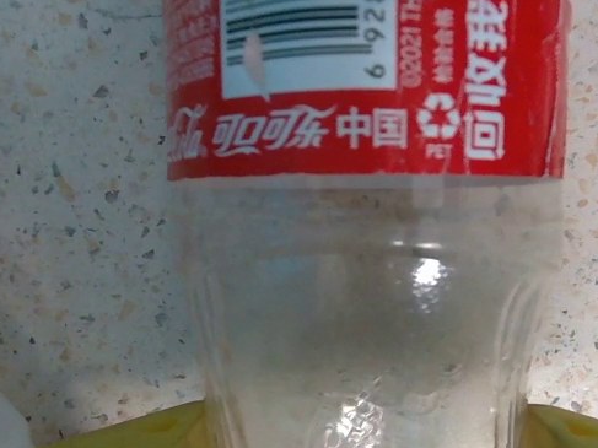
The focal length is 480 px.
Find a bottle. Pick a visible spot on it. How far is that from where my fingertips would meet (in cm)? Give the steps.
Where the fingertips would meet: at (369, 428), depth ≈ 9.3 cm
Bottle: at (421, 300), depth ≈ 11.4 cm
Forward = object depth - fingertip depth = 11.4 - 9.3 = 2.1 cm
Right of the fingertips ≈ 1.3 cm
Down from the fingertips ≈ -2.3 cm
Straight-line distance = √(forward² + right² + down²) = √(2.1² + 1.3² + (-2.3)²) = 3.4 cm
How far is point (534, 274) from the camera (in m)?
0.114
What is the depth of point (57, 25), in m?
0.106
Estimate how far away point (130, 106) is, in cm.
10.8
